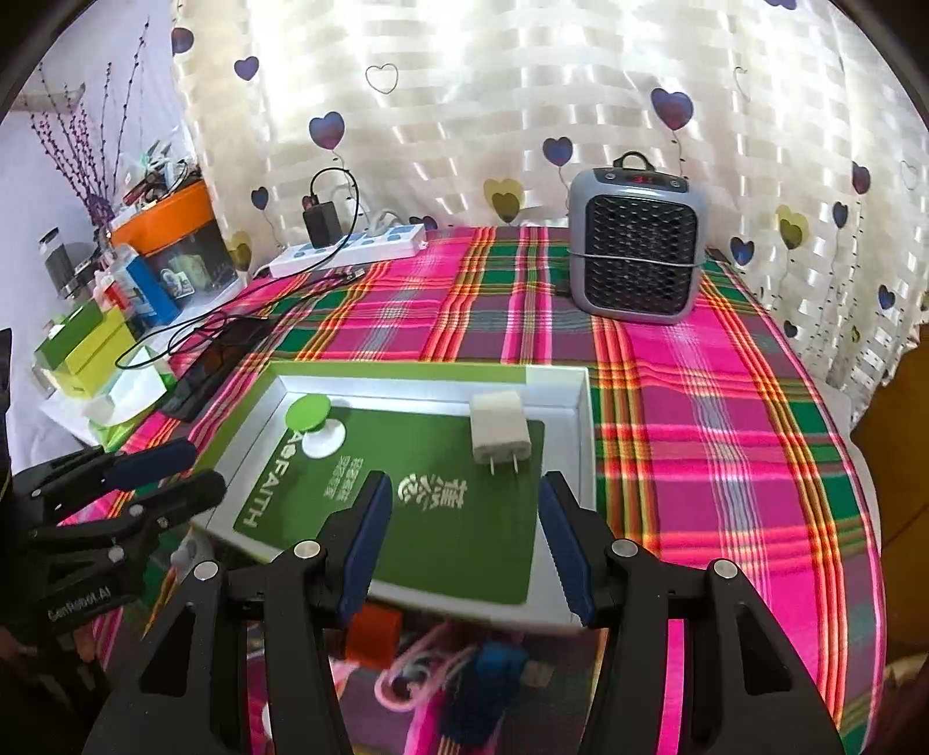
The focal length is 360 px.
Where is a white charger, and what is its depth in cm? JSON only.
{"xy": [500, 433], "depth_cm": 19.8}
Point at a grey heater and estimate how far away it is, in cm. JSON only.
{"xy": [636, 244], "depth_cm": 23.9}
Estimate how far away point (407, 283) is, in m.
0.397
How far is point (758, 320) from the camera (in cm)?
27.6
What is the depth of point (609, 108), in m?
0.341
